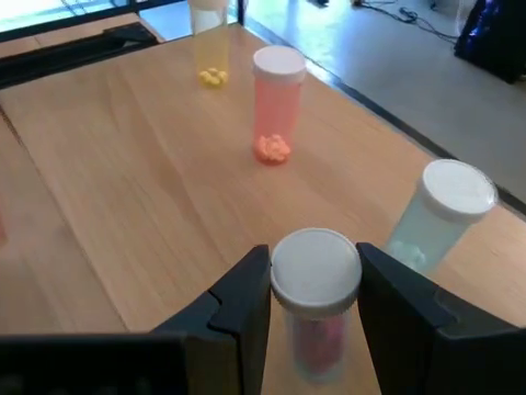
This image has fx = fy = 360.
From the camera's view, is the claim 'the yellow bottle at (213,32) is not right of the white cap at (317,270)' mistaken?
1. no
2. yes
1
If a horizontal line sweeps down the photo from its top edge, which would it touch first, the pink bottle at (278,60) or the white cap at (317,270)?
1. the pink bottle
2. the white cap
1
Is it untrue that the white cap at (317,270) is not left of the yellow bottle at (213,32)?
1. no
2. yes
1
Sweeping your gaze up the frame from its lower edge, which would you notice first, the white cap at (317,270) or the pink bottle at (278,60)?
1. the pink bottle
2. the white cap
2
